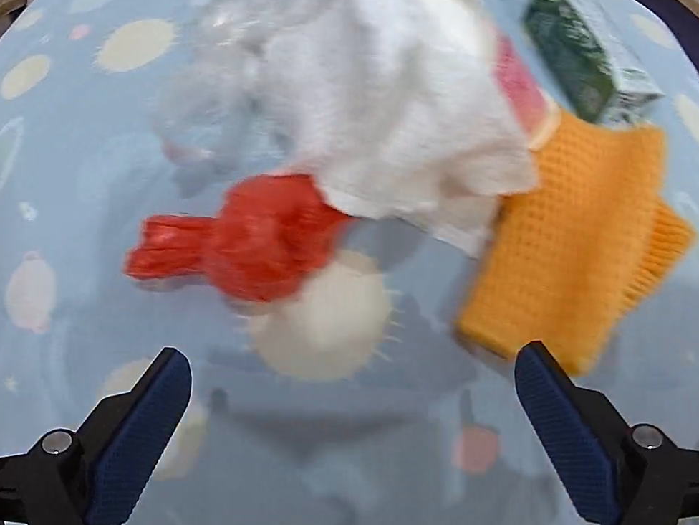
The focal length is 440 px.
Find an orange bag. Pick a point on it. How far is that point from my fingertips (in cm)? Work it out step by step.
Where the fingertips would meet: pixel (349, 337), depth ≈ 13.1 cm
Orange bag: pixel (274, 232), depth ≈ 15.1 cm
Ahead = object depth − fingertip depth = 15.1 − 13.1 = 2.0 cm
Right of the fingertips ≈ -2.6 cm
Down from the fingertips ≈ -3.2 cm
Distance = √(ahead² + right² + down²) = √(2.0² + (-2.6)² + (-3.2)²) = 4.6 cm
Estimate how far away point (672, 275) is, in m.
0.199
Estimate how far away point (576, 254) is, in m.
0.168
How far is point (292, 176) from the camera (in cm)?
16.8
